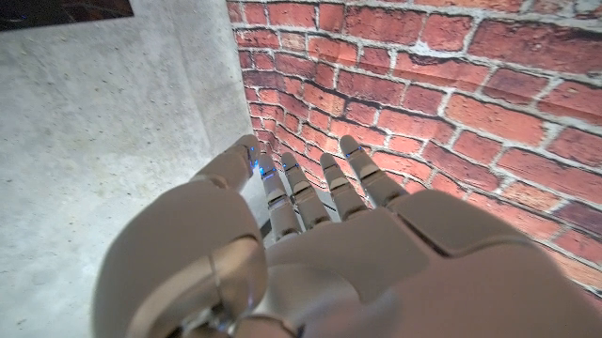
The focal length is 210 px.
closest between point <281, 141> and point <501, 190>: Point <501, 190>.
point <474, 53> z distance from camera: 43 cm.
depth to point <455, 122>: 52 cm.
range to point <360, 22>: 52 cm.
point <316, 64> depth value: 67 cm.
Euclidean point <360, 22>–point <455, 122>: 33 cm.
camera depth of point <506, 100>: 44 cm.
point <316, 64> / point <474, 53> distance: 40 cm.
